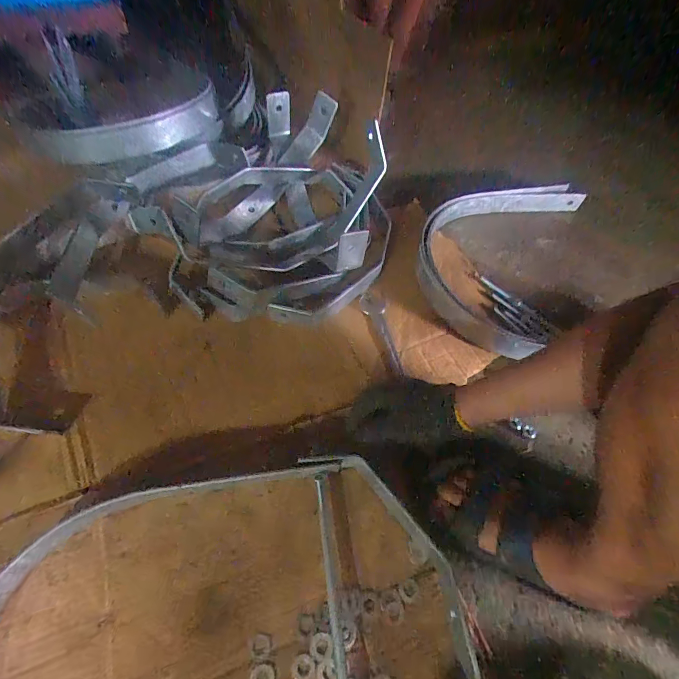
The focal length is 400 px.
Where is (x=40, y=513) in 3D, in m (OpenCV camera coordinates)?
(-0.358, 0.208, 0.478)

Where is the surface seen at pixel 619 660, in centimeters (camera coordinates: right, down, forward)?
(32.6, 37.5, 46.6)

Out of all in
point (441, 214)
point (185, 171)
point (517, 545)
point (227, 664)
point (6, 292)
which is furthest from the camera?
point (441, 214)

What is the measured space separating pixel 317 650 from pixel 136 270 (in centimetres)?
62.0

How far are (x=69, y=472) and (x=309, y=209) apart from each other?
23.17 inches

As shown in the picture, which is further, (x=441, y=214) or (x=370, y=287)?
(x=441, y=214)

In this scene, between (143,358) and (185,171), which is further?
(185,171)

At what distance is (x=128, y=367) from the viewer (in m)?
0.61

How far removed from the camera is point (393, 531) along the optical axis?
49.2 cm

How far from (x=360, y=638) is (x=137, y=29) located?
1.10 meters

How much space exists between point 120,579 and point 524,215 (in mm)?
973

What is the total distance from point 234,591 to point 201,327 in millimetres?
361

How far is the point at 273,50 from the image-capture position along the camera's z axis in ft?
2.07

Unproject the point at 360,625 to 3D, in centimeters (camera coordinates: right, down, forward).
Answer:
(2.3, 31.9, 44.4)

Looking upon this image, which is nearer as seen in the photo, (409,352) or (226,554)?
(226,554)

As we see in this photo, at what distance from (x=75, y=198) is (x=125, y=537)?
0.53m

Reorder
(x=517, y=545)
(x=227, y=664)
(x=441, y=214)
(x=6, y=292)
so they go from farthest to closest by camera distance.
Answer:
(x=441, y=214) > (x=6, y=292) > (x=517, y=545) > (x=227, y=664)

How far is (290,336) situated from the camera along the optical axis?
0.62m

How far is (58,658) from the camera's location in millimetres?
415

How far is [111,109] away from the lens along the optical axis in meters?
0.96

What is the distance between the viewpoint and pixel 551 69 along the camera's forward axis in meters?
0.67

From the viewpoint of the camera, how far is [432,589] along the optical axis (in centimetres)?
47.2

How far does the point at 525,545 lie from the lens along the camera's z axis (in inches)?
18.63
